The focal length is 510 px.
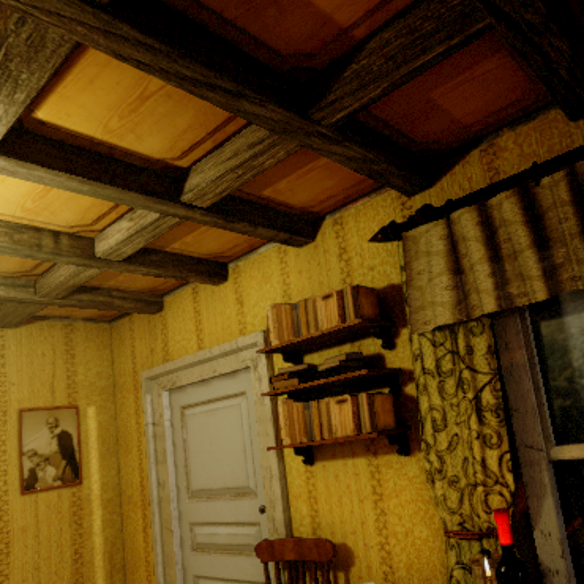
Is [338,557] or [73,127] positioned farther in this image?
[338,557]

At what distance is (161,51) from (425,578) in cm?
241

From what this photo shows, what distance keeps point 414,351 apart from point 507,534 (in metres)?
0.99

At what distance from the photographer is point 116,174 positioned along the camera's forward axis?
2.32 m

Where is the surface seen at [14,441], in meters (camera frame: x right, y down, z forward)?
(-2.03, 1.15, 4.13)

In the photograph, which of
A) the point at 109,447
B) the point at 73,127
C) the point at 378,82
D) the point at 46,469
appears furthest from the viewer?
the point at 109,447

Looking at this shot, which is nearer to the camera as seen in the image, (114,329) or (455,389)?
(455,389)

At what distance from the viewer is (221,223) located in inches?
108

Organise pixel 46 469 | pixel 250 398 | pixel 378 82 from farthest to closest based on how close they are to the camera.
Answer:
pixel 46 469 > pixel 250 398 > pixel 378 82

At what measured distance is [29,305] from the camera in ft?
12.6

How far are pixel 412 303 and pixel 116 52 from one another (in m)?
1.44

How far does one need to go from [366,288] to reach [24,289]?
2.34 meters

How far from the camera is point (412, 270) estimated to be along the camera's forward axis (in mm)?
2300

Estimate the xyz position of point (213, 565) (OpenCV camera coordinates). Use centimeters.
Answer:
(-53, 194, 356)

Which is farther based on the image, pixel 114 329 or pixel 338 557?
pixel 114 329

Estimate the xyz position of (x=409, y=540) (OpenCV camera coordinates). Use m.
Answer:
(0.59, 1.25, 2.37)

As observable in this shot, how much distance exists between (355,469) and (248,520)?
1.07 m

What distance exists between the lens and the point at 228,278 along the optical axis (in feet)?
12.1

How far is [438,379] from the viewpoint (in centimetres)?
218

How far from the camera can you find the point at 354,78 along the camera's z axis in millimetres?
1765

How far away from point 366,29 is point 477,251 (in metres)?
0.93

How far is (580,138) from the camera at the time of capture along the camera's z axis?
200 centimetres

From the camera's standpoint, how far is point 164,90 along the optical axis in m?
1.94
